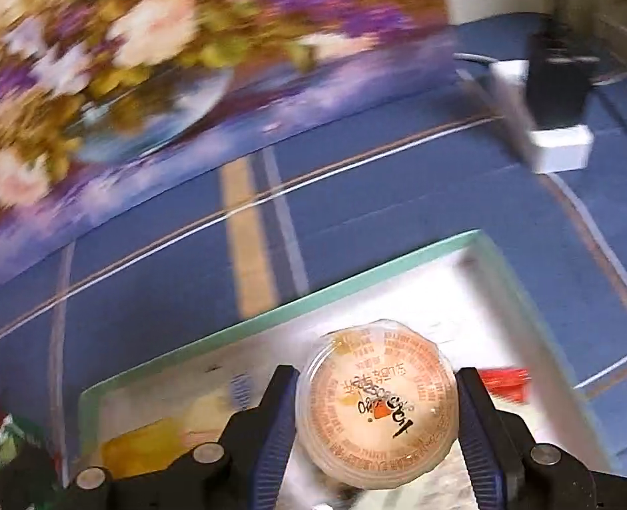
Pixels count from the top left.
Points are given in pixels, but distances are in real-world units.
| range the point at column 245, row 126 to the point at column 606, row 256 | 30.6 cm |
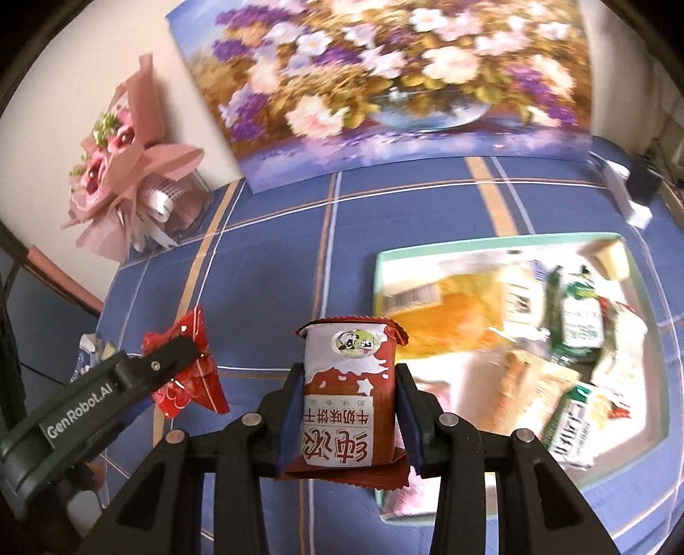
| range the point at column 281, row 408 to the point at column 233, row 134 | 41.1 cm |
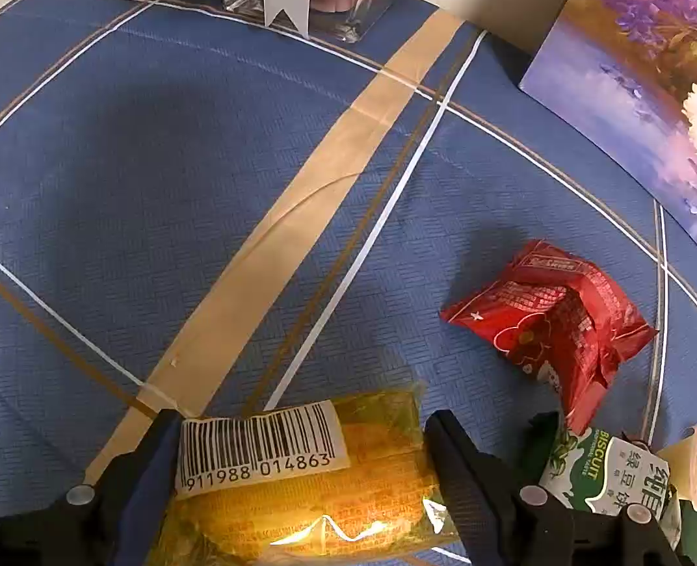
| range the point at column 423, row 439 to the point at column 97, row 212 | 16.3 cm |
